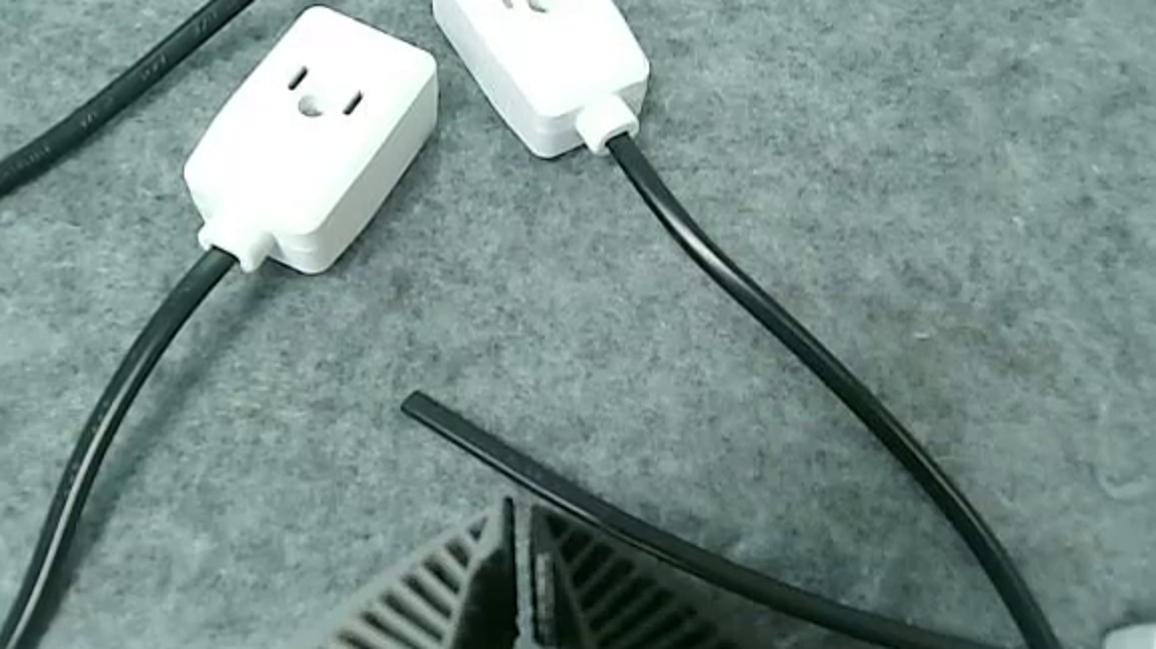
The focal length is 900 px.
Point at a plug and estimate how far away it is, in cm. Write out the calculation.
Position in the image: (325, 125)
Endpoints: (232, 254), (388, 35)
Size in the image = sqrt((388 - 232)^2 + (254 - 35)^2) = 269 px
Physical size ≈ 5.3 cm
Distance from the camera = focal length * physical size / size in the image = 900 * 5.3 / 269 = 17.7 cm
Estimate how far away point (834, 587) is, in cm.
16.4
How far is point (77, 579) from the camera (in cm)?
15.1
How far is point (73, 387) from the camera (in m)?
0.164
